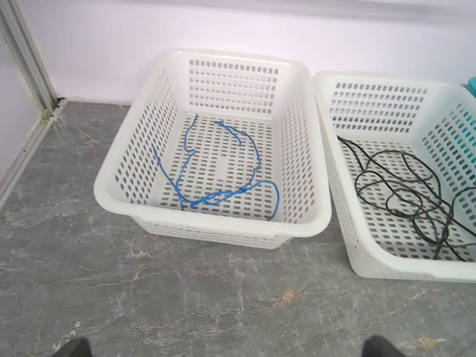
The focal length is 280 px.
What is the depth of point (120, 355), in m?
0.30
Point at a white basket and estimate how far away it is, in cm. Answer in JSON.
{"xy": [253, 92], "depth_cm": 52.8}
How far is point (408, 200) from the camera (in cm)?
44.5
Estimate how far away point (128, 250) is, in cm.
37.9
